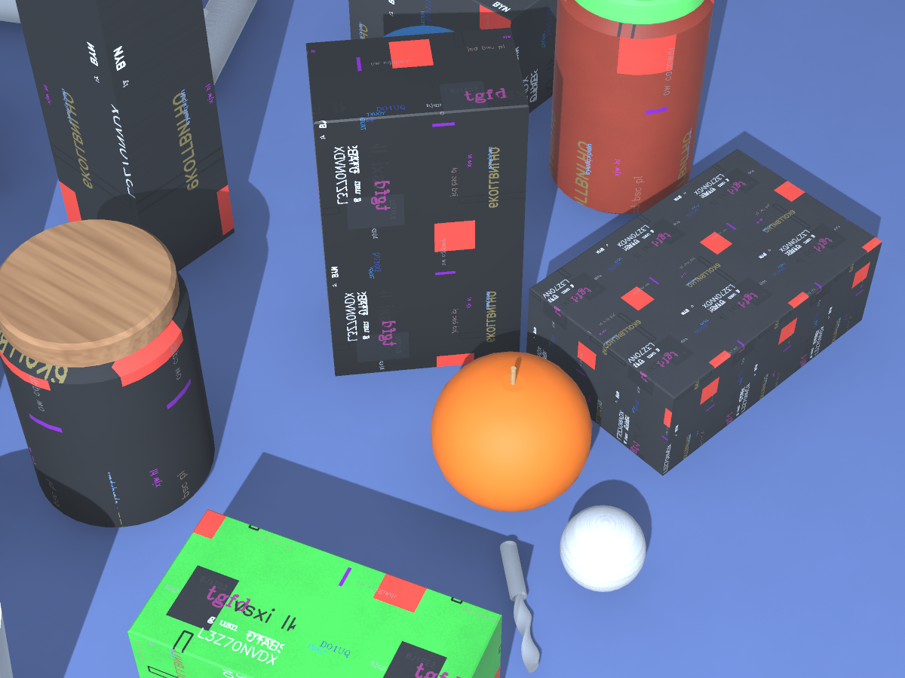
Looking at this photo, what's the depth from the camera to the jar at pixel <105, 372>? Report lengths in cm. approx. 71.4 cm
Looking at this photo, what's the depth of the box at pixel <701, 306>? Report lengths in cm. approx. 81.3 cm
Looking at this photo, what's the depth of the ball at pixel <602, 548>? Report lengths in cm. approx. 74.5 cm
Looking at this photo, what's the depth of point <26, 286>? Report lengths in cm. approx. 72.5 cm
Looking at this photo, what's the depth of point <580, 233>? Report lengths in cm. approx. 93.4 cm
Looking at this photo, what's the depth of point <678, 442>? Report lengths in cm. approx. 80.7 cm
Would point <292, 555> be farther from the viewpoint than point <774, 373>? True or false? false
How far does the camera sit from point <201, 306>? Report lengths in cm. approx. 89.7 cm
